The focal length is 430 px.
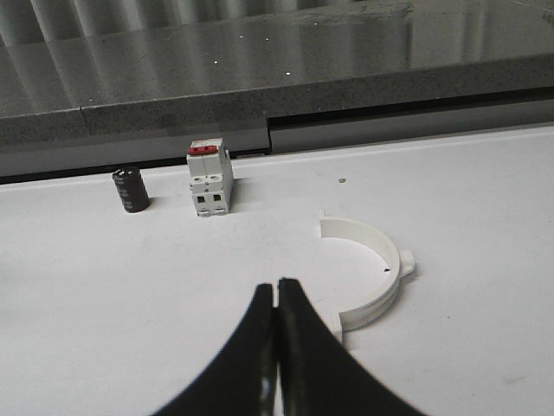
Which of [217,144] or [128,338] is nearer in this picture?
[128,338]

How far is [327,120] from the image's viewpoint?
56.6cm

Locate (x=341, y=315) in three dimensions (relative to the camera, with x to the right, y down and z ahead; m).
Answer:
(0.048, 0.084, 0.306)

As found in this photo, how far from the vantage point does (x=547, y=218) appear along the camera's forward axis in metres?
0.40

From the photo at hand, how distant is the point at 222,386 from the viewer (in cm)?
6.8

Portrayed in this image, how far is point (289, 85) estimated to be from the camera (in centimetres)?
51.5

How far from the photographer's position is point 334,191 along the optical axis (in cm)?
48.5

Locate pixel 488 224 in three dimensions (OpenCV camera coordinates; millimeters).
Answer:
(200, 24, 401)

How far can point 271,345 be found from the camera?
0.282ft

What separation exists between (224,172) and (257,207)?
0.175 feet

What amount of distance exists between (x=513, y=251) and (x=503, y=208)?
67 millimetres

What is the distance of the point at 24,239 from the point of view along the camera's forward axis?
482 mm

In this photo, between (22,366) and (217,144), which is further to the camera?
(217,144)

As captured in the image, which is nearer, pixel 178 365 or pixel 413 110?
pixel 178 365

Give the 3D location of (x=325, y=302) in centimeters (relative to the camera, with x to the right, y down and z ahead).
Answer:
(4.1, 8.4, 34.4)

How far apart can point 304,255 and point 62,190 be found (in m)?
0.36

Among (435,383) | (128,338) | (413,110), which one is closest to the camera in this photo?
(435,383)

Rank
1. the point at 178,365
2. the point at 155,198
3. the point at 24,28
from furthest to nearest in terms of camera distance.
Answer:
the point at 24,28, the point at 155,198, the point at 178,365

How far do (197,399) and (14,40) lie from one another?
1.27 meters

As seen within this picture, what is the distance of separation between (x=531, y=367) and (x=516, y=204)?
19.4 centimetres

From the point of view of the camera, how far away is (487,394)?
26.1 cm

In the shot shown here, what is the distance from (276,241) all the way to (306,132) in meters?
0.20

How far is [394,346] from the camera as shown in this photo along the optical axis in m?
0.30
